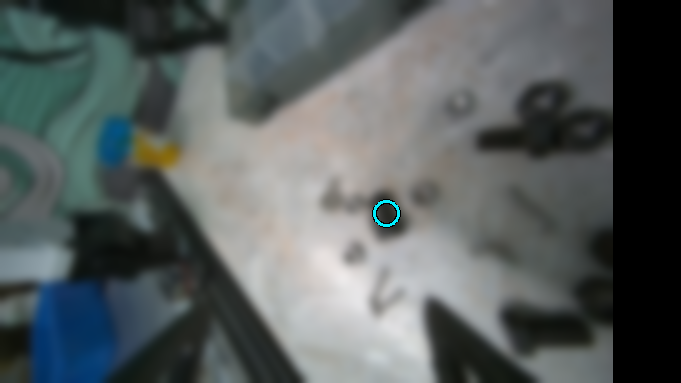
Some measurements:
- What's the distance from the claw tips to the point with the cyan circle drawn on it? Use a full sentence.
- Distance from the claw tips to the point with the cyan circle drawn on it is estimated at 128 millimetres.
